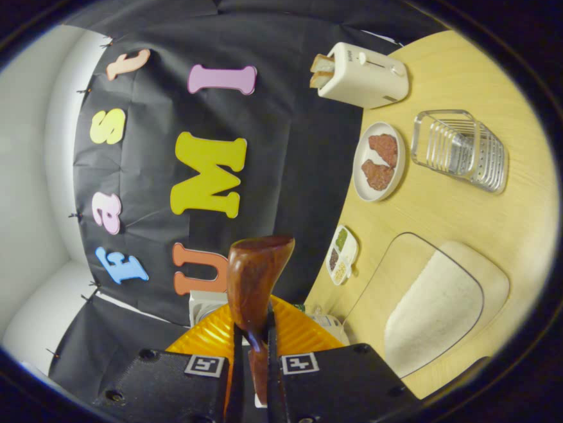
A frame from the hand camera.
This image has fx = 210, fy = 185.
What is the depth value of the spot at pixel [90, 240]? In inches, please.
32.2

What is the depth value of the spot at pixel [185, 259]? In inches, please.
34.2

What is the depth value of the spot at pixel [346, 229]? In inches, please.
23.1

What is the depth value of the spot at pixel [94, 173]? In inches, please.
28.2

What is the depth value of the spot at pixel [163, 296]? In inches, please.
35.7

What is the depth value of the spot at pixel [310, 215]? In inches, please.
35.3

